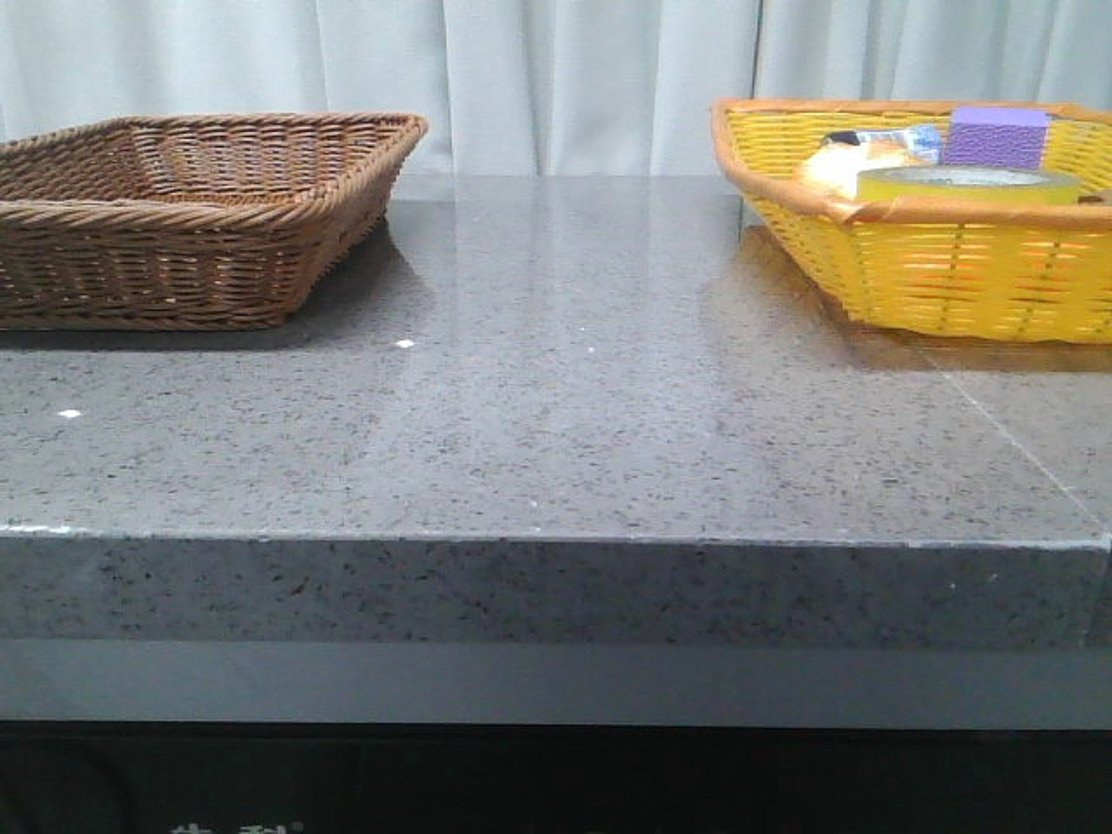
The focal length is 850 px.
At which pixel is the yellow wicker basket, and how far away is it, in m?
(1020, 268), 0.344 m
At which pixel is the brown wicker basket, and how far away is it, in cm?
(127, 221), 35.2 cm
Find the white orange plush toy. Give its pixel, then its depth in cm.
(833, 167), 58.3 cm
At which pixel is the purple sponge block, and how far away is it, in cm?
(972, 136), 59.2 cm
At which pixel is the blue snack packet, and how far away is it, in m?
(921, 143), 0.634 m
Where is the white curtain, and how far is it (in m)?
(497, 87), 0.799 m
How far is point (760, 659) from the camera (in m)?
0.292
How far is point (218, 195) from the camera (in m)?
0.662
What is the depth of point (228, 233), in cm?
36.0
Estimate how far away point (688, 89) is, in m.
0.800
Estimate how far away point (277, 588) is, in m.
0.259
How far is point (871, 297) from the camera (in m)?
0.366
